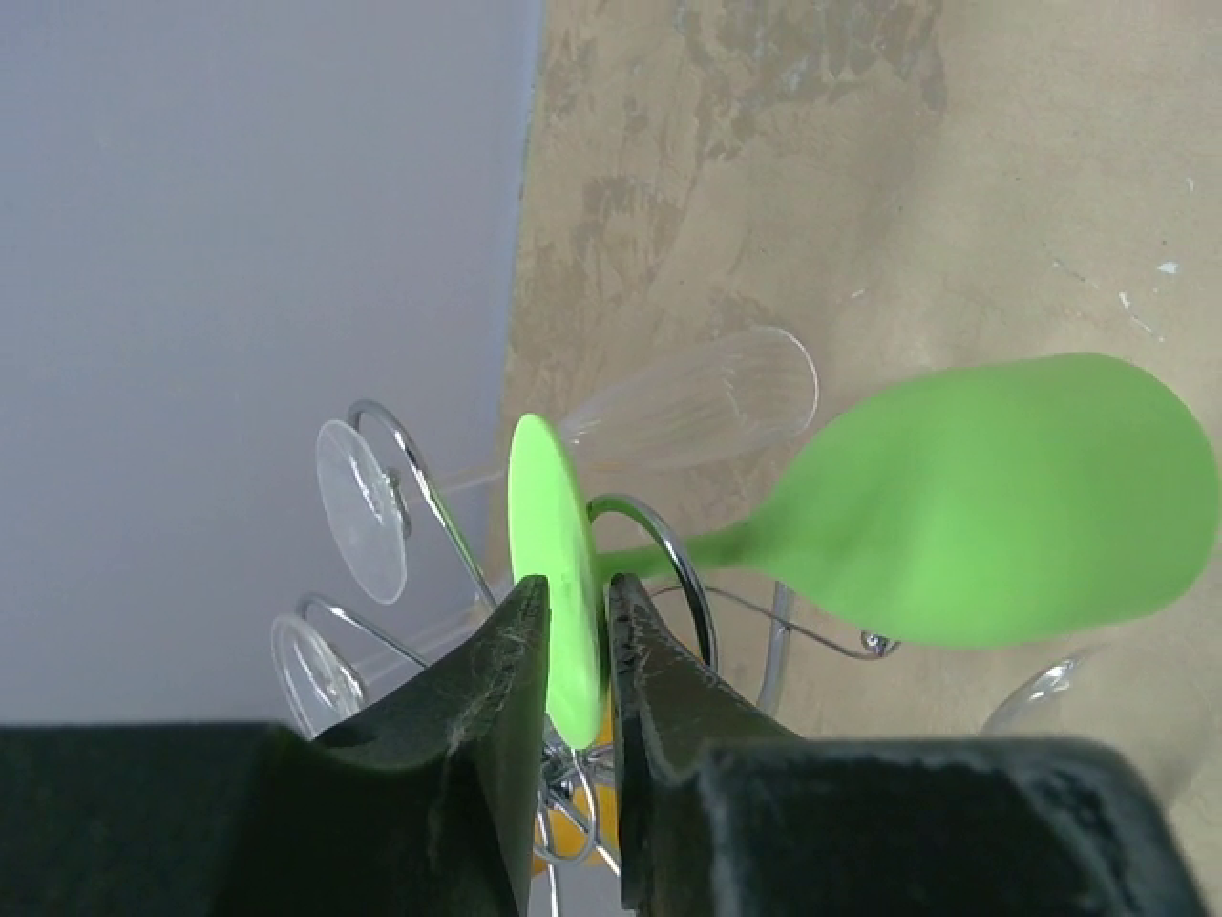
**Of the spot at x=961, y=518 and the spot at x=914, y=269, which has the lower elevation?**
The spot at x=914, y=269 is lower.

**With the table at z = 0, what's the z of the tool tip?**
The tips are 35.2 centimeters up.

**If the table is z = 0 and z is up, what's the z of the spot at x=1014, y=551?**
Its height is 25.3 centimeters.

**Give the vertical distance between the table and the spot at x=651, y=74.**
Its height is 0.0 centimeters.

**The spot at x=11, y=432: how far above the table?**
It's 37.7 centimeters up.

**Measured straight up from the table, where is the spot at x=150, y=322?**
It's 29.1 centimeters up.

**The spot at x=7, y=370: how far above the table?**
Its height is 37.3 centimeters.

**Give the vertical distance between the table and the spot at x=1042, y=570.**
It's 24.9 centimeters up.

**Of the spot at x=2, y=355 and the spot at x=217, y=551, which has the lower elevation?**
The spot at x=217, y=551 is lower.

